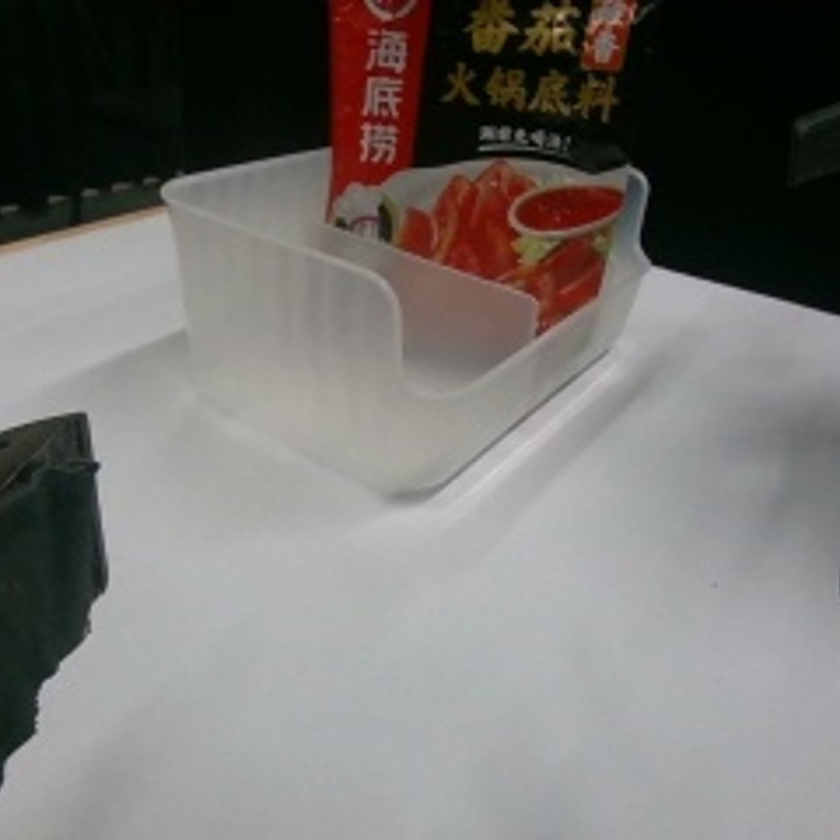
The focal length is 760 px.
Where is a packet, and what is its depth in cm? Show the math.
Position in the image: (481, 85)
Edges: (335, 161), (625, 166)
Span in pixels = √((625 − 335)² + (166 − 161)²) = 290 px
Real span ≈ 13.5 cm
Depth = focal length × real span ÷ span in pixels = 760 × 13.5 ÷ 290 = 35.4 cm
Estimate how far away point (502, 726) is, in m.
0.216
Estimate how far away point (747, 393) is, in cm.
40.6
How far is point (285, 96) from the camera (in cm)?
145.5
